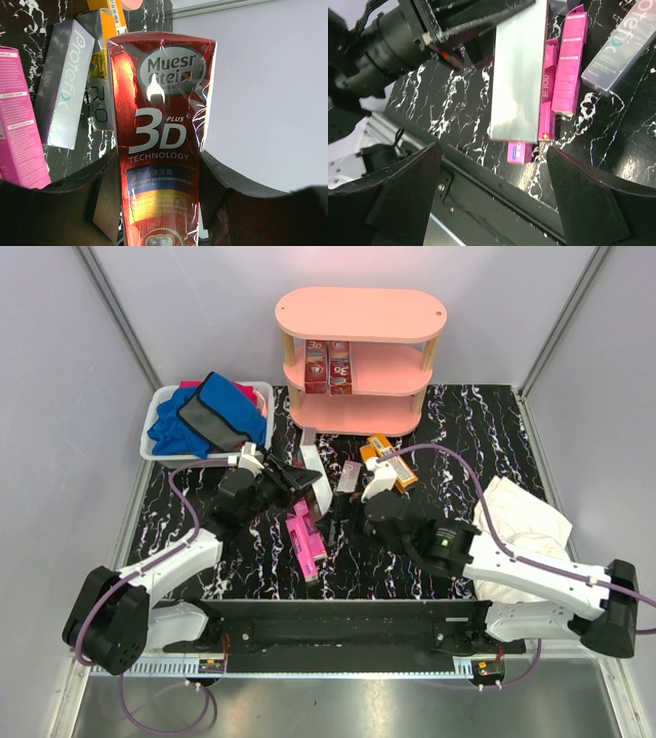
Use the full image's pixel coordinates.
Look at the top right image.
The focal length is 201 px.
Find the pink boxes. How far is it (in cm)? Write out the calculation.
Pixel: (569, 61)
Edges: (558, 58), (581, 61)
Size in the image = sqrt((581 - 558)**2 + (61 - 58)**2) = 23 px
Real size ~ 3.4 cm
Depth = focal length * real size / size in the image = 201 * 3.4 / 23 = 29.7 cm
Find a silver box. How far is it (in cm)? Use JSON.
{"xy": [620, 48], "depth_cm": 27.8}
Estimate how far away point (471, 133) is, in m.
0.438
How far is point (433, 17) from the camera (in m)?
0.155
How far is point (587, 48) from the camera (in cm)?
33.6
